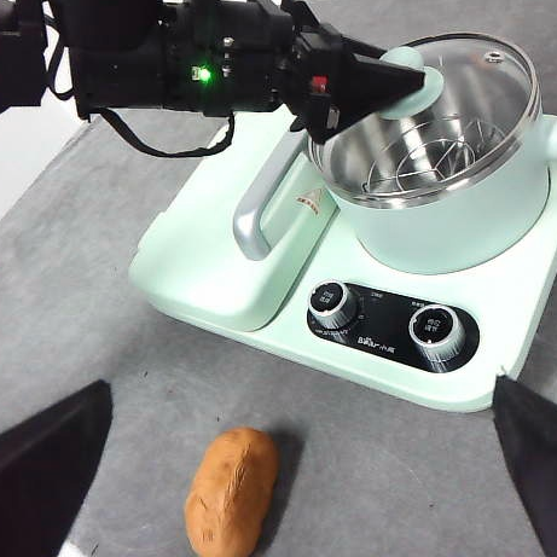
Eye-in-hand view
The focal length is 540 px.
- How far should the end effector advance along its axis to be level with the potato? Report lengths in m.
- 0.191 m
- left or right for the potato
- left
